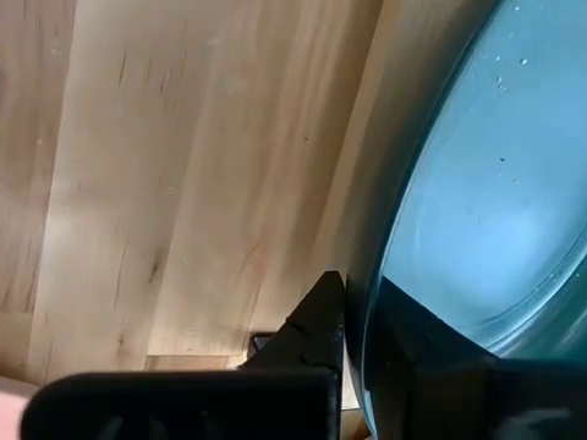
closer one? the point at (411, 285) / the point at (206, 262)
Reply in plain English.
The point at (411, 285).
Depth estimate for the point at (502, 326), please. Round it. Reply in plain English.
It's about 15 cm away.
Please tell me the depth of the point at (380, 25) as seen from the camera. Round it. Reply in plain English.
Depth: 16 cm.
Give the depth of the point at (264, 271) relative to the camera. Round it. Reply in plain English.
That's 18 cm.
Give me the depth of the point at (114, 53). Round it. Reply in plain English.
It's 13 cm away.
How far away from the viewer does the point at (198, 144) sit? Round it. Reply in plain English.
Somewhere near 15 cm.
